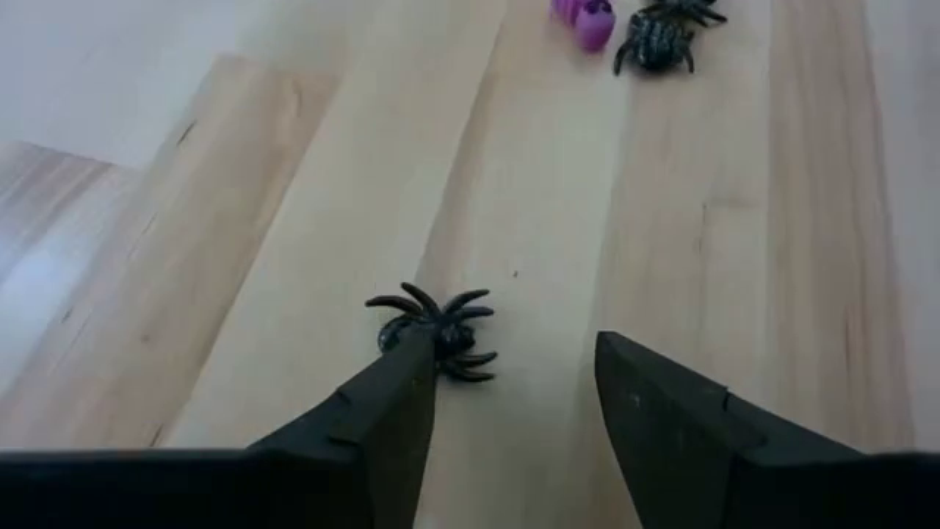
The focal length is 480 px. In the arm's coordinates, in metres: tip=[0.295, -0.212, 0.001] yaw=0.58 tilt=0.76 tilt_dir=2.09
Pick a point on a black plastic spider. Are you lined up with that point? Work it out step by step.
Black plastic spider: pixel (456, 340)
Where the gripper would land if it went straight down: (513, 359)
Gap right in the image ≈ -0.014 m
Gap up in the image ≈ 0.004 m
Image right, in the arm's axes = (cos(yaw), sin(yaw)) = (cos(0.58), sin(0.58)) = (0.836, 0.548)
Image up, in the arm's axes = (-sin(yaw), cos(yaw)) = (-0.548, 0.836)
Move = gap right × image right + gap up × image up = -0.014 × (0.836, 0.548) + 0.004 × (-0.548, 0.836) = (-0.014, -0.004) m
Goal = tip + move = (0.295, -0.212) + (-0.014, -0.004) = (0.281, -0.216) m
Length of the move = √((-0.014)² + (-0.004)²) = 0.015 m
Lined up (within 0.02 m)? 0.015 < 0.02, so yes
